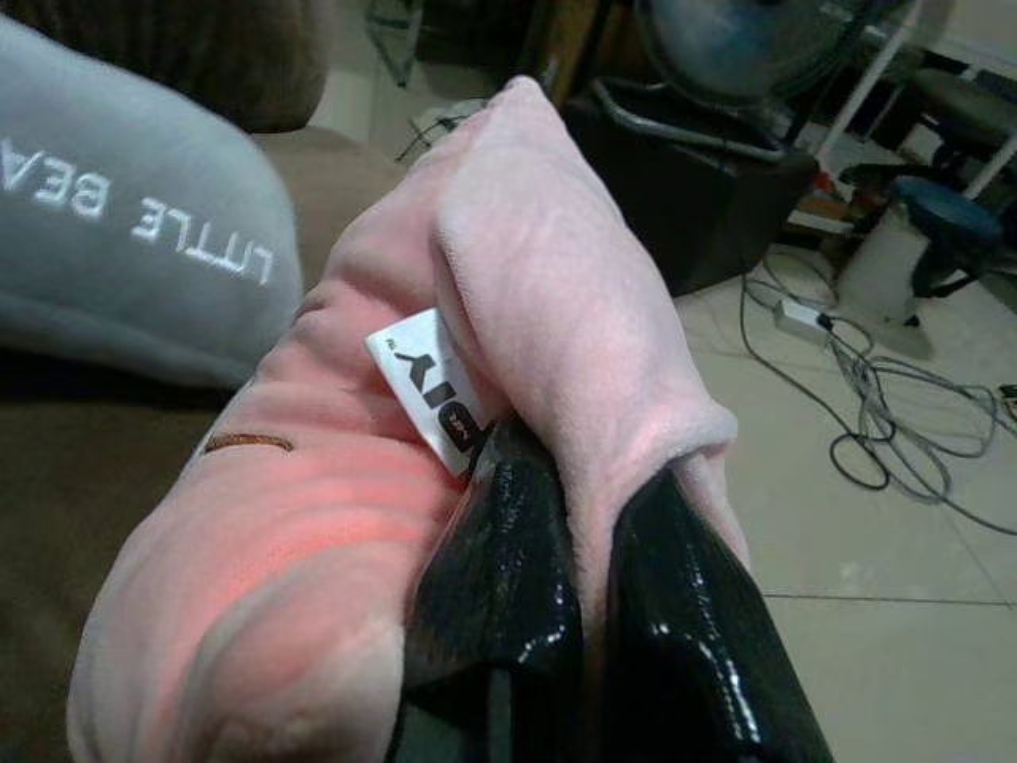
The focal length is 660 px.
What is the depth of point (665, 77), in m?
1.27
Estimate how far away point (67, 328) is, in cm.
33.4
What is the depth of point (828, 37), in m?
1.21
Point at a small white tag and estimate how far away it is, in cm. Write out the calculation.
Position in the image: (415, 356)
Opposite edges: (406, 409), (467, 378)
Apparent size = √((467 − 406)² + (409 − 378)²) = 68 px
Real size ≈ 1.1 cm
Depth = focal length × real size / apparent size = 660 × 1.1 / 68 = 10.7 cm
